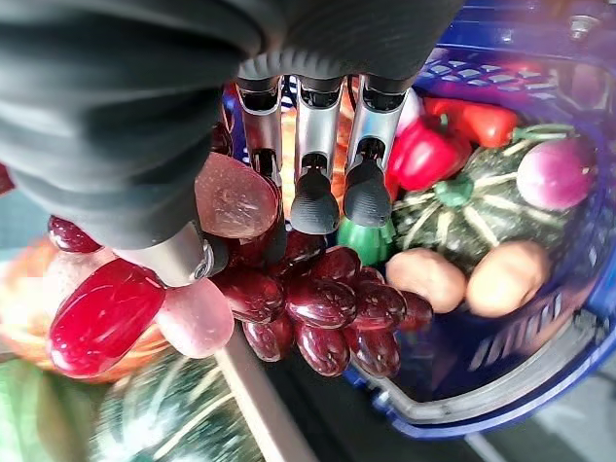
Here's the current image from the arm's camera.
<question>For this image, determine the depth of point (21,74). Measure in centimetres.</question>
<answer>About 3.4 centimeters.</answer>
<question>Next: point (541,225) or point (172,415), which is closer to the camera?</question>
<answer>Point (172,415), I think.</answer>
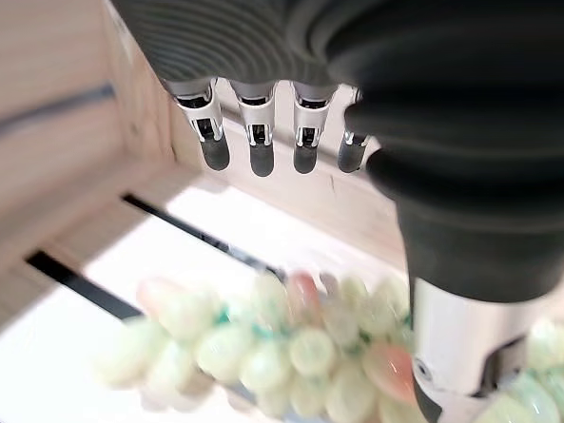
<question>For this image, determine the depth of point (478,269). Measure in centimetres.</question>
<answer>About 6.2 centimeters.</answer>
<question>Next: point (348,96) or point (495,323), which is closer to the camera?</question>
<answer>Point (495,323), I think.</answer>
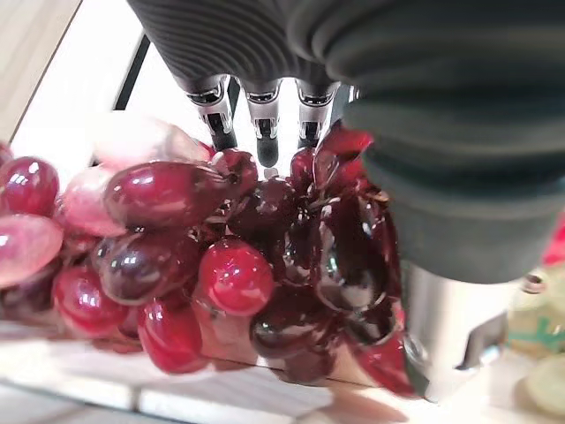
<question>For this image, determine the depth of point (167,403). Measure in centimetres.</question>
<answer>About 10.7 centimeters.</answer>
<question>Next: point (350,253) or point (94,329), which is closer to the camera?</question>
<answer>Point (350,253), I think.</answer>
